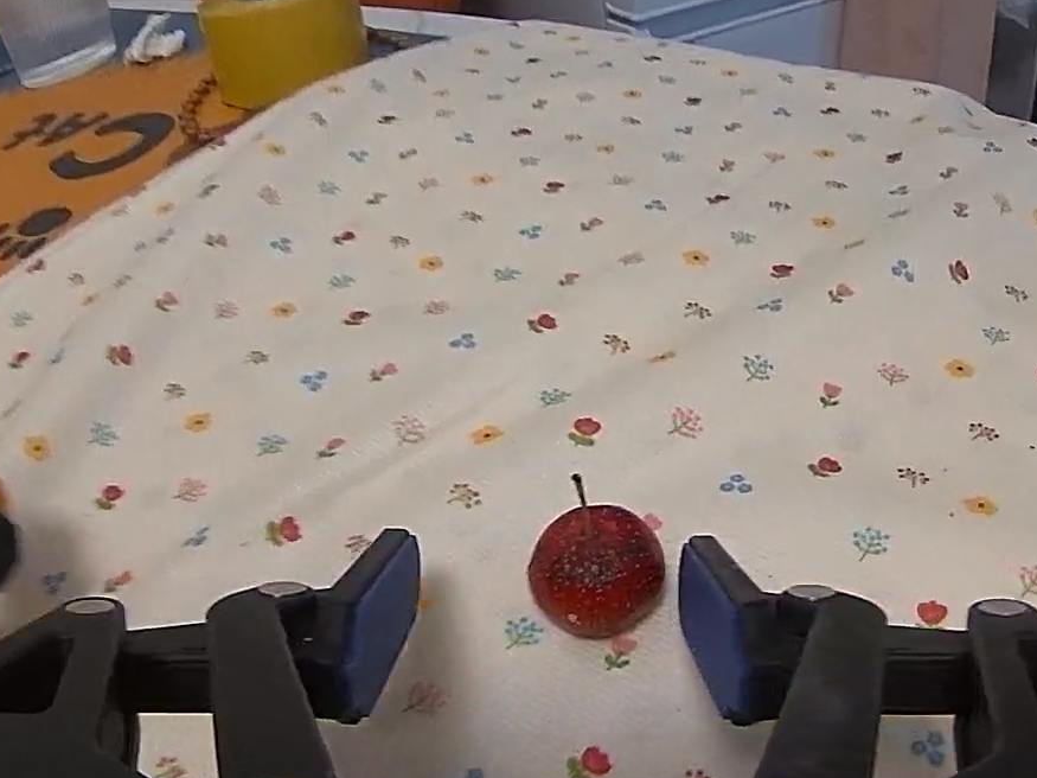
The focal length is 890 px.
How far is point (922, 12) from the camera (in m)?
0.975
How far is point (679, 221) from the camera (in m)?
0.278
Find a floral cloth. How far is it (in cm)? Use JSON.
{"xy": [641, 293], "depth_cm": 24.8}
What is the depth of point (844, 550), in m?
0.174
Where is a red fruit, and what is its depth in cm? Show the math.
Position in the image: (596, 568)
Edge pixels: (564, 630), (630, 511)
Span in the image = √((630 − 564)² + (630 − 511)²) = 136 px
True span ≈ 2.6 cm
Depth = focal length × true span / span in the image = 890 × 2.6 / 136 = 17.0 cm
